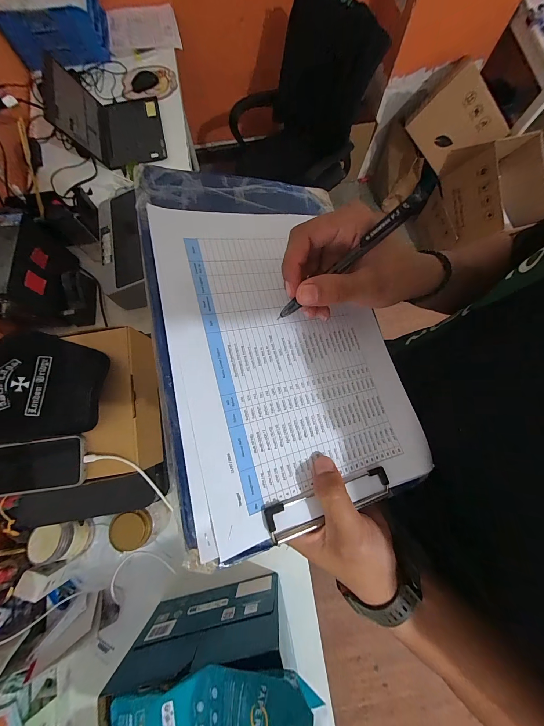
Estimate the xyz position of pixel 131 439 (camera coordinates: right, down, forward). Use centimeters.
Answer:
(-23.5, 12.9, 44.9)

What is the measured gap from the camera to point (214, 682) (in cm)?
43.1

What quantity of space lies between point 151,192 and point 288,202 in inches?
5.81

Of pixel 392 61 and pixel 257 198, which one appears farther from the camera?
pixel 392 61

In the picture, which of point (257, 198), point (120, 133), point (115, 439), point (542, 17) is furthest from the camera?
point (542, 17)

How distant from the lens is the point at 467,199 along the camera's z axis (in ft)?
4.377

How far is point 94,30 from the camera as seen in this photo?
1008mm

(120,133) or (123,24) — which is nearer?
(120,133)

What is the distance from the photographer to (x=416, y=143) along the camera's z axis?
1376 mm

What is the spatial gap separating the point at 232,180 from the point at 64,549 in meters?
0.776

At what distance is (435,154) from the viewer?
136.0cm

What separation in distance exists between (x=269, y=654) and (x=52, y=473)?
71.5 centimetres

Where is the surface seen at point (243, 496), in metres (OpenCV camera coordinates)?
(-0.022, 0.102, 0.205)

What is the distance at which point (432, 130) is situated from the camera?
4.325 feet

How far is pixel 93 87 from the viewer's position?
1.064 metres

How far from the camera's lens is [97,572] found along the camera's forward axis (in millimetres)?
650

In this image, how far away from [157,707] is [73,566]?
38.9 centimetres

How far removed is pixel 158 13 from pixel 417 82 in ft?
4.045

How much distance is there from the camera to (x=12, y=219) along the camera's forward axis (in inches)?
27.94

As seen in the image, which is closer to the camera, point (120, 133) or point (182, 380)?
point (182, 380)

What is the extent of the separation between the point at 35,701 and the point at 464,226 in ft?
7.260

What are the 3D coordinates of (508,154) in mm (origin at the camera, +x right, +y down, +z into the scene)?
(1080, -951, 1227)

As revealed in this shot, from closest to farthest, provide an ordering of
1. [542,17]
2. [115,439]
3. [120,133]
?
[115,439], [120,133], [542,17]
